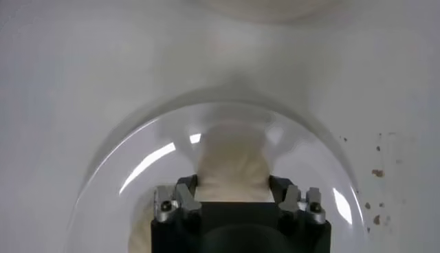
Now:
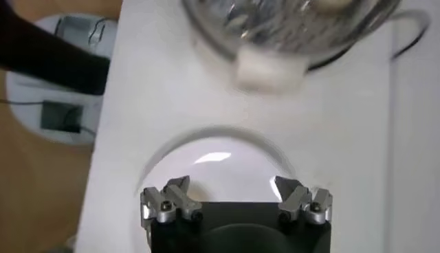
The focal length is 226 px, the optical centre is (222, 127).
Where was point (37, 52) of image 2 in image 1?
out of view
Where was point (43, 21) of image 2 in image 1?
out of view
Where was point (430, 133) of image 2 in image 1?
out of view
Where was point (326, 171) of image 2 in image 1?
[390, 142]
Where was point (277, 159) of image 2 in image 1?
[310, 130]
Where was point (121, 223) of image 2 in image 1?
out of view
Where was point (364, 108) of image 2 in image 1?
out of view
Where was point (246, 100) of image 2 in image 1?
[249, 36]
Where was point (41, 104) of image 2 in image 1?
out of view
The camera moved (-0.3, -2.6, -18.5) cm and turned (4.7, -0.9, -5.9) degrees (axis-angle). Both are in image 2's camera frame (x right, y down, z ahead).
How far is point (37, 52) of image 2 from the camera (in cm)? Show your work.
In image 1: out of view, so can't triangulate
Depth: about 67.1 cm
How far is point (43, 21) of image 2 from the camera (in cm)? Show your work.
In image 1: out of view, so can't triangulate
Depth: about 100.1 cm
